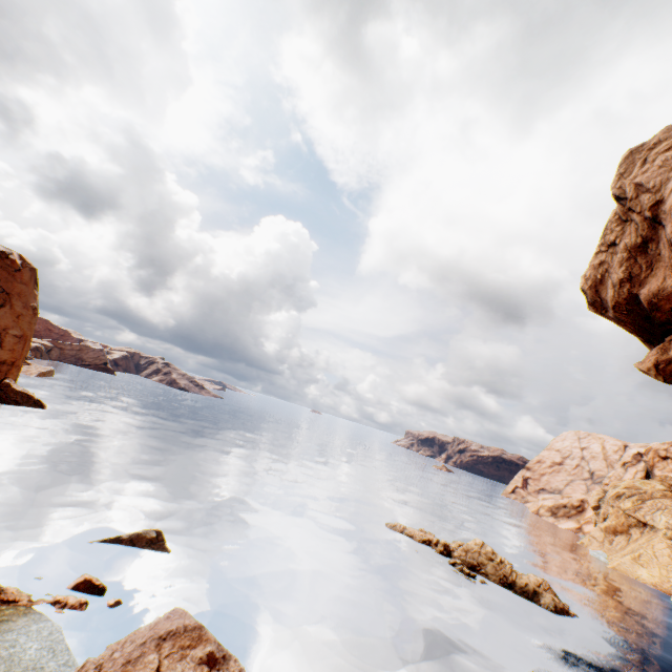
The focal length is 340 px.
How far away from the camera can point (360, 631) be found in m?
18.2

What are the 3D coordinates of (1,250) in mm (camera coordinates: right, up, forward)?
(-47433, 12137, 47656)

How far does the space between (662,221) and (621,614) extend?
3781 cm

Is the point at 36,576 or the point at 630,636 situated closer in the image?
the point at 36,576

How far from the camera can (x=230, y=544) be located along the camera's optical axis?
23.4m

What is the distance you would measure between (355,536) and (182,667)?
23948 millimetres

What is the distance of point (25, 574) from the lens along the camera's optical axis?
1504 centimetres

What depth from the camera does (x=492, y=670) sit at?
18250mm

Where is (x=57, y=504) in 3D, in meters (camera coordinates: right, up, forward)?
(-18.02, -10.89, 21.72)

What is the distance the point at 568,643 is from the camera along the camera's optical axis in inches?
936

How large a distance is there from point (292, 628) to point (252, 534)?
33.0 ft

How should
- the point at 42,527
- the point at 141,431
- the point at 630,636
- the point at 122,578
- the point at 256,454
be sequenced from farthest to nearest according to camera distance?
the point at 256,454 → the point at 141,431 → the point at 630,636 → the point at 42,527 → the point at 122,578

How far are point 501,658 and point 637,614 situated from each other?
89.9 ft

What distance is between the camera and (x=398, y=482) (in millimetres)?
71438

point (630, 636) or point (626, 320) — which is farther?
point (630, 636)

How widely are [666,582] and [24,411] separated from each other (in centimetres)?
8753

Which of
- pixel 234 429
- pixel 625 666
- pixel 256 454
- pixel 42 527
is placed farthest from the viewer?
pixel 234 429

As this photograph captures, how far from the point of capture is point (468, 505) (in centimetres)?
6931

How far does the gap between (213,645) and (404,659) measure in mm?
10946

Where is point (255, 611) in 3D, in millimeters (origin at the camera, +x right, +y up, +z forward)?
(-4109, -14099, 17188)

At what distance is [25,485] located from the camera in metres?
22.9

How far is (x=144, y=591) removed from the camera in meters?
16.2

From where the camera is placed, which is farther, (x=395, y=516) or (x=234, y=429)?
(x=234, y=429)
